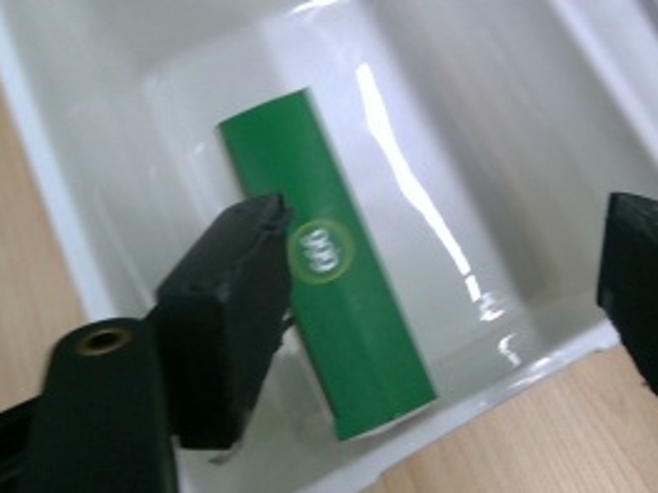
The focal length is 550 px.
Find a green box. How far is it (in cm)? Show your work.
Location: (369, 364)
Endpoints: (266, 102), (389, 422)
Size in pixels = √((389 − 266)² + (422 − 102)²) = 343 px
Physical size ≈ 9.4 cm
Depth = focal length × physical size ÷ size in pixels = 550 × 9.4 ÷ 343 = 15.1 cm
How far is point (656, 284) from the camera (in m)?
0.081
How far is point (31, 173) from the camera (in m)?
0.296
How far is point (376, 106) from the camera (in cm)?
30.4
